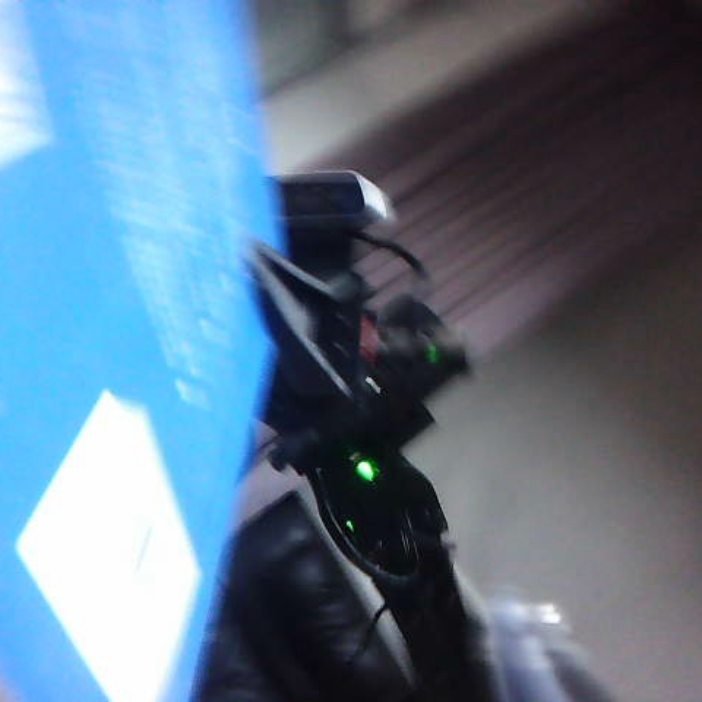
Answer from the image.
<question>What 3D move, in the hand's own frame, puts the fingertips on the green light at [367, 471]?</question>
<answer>right 2.2 in / down 6.8 in / forward 9.7 in</answer>
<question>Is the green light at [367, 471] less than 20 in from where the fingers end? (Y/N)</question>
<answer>Y</answer>
